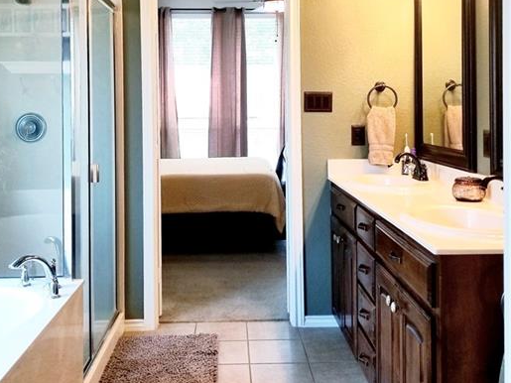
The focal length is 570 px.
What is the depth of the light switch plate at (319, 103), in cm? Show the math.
Edges: (303, 102), (332, 102)
Real size ≈ 17.8 cm
Apparent size = 332 - 303 = 29 px
Distance from the camera = focal length * real size / apparent size = 570 * 17.8 / 29 = 349.9 cm
